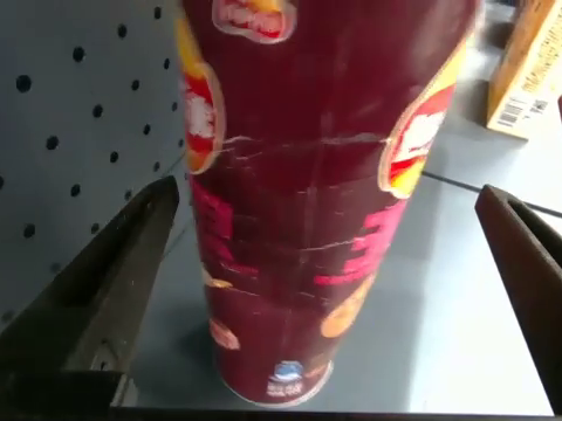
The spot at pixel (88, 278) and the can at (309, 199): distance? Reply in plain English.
approx 5.3cm
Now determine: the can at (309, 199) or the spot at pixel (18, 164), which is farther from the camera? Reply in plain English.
I'd go with the spot at pixel (18, 164).
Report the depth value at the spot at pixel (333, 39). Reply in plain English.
7.0cm.
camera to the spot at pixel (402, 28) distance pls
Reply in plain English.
It's 7.0cm away.
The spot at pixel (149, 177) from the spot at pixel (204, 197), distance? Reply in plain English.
I'd say 11.9cm.
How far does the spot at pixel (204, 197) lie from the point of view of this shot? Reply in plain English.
Maybe 10.4cm.
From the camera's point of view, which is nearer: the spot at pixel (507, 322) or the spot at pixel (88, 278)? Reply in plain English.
I'd say the spot at pixel (88, 278).
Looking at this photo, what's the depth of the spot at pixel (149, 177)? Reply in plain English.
Approximately 21.1cm.
